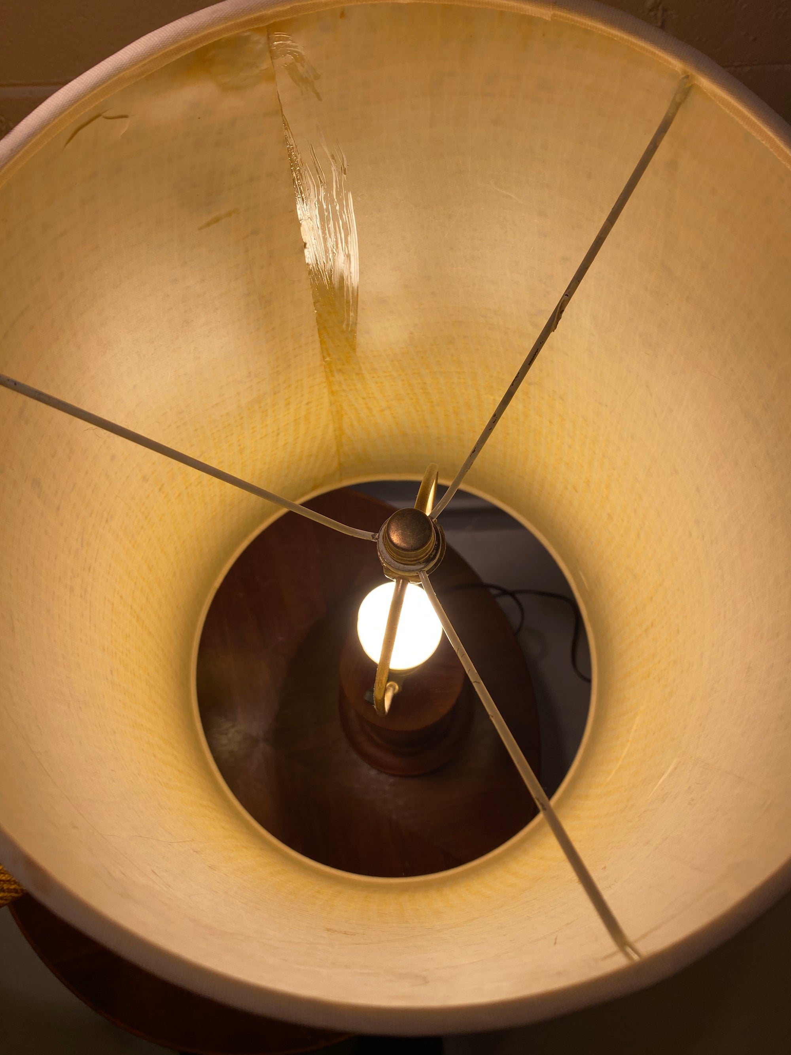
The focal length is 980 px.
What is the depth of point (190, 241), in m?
0.50
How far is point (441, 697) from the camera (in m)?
0.67
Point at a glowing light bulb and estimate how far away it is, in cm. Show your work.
Position in the image: (409, 625)
Endpoints: (363, 601), (435, 650)
Size in the image = sqrt((435 - 363)**2 + (650 - 601)**2) = 87 px
Physical size ~ 5.8 cm
Depth = focal length * physical size / size in the image = 980 * 5.8 / 87 = 65.3 cm
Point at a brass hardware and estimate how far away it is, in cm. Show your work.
Position in the image: (405, 565)
Endpoints: (378, 713), (432, 462)
Size in the image = sqrt((432 - 378)**2 + (713 - 462)**2) = 257 px
Physical size ~ 12.9 cm
Depth = focal length * physical size / size in the image = 980 * 12.9 / 257 = 49.2 cm
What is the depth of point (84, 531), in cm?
50.8
